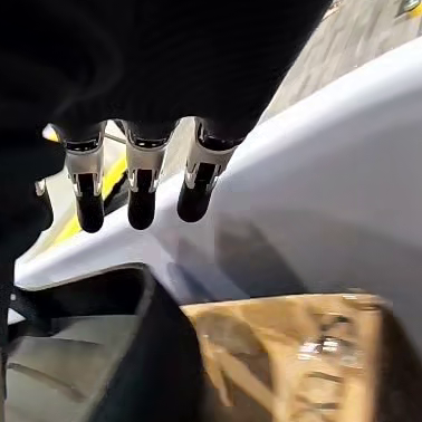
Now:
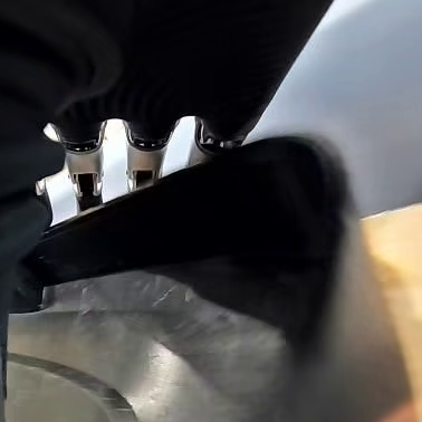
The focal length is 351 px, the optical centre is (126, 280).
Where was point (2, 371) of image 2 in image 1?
on the gripper
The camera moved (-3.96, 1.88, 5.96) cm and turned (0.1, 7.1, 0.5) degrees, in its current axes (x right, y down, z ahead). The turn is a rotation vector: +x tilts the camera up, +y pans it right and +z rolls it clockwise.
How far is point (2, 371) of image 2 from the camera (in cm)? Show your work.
Same point in image 1: it moves with the camera, so can't triangulate
Depth ≈ 7.8 cm
